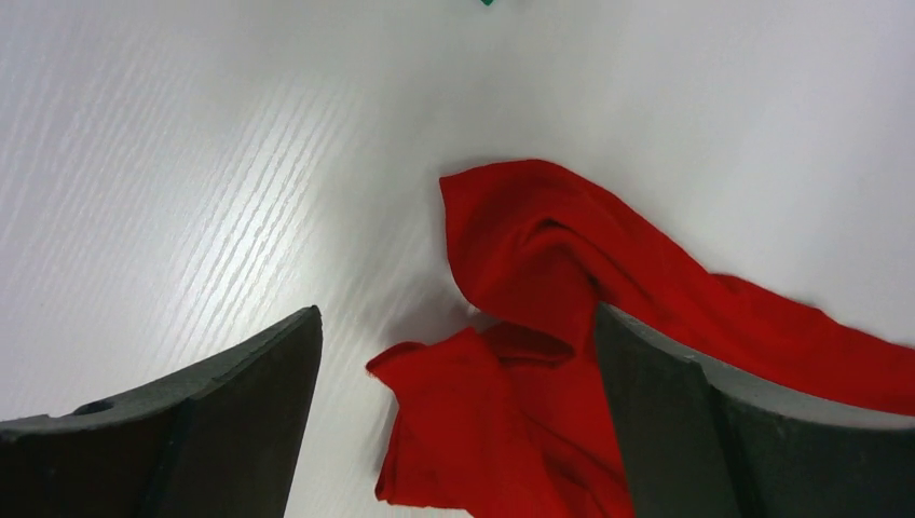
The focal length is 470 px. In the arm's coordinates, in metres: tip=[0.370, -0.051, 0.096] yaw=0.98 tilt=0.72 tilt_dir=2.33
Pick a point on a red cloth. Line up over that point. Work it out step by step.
Red cloth: at (503, 450)
Spot straight below the gripper: (429, 269)
Gap right in the image ≈ 0.030 m
Gap up in the image ≈ -0.082 m
Image right, in the arm's axes = (cos(yaw), sin(yaw)) = (cos(0.98), sin(0.98)) = (0.557, 0.830)
Image up, in the arm's axes = (-sin(yaw), cos(yaw)) = (-0.830, 0.557)
Move = gap right × image right + gap up × image up = 0.030 × (0.557, 0.830) + (-0.082) × (-0.830, 0.557) = (0.085, -0.021) m
Goal = tip + move = (0.370, -0.051) + (0.085, -0.021) = (0.455, -0.072) m
Length of the move = √(0.085² + (-0.021)²) = 0.088 m
Lined up to begin with (within 0.02 m)? 0.088 ≥ 0.02, so no
